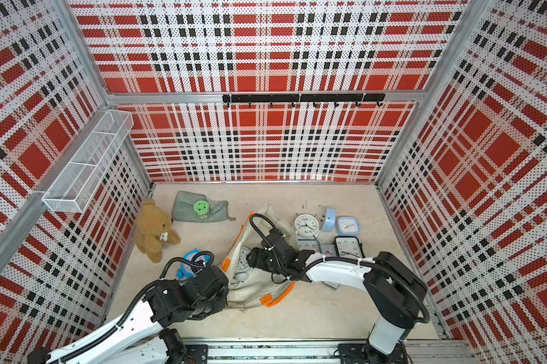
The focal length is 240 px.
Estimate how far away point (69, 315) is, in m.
0.74
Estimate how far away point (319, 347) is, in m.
0.78
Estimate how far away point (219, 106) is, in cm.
96.4
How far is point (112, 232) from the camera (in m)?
0.97
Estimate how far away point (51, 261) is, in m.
0.68
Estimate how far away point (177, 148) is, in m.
1.11
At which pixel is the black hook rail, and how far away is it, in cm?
(358, 98), 89.5 cm
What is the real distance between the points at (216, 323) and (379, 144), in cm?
101.3
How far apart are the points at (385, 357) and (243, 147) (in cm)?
91.8
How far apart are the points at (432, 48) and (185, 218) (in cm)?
109.9
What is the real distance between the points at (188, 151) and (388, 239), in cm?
96.4
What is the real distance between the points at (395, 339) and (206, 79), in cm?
96.4
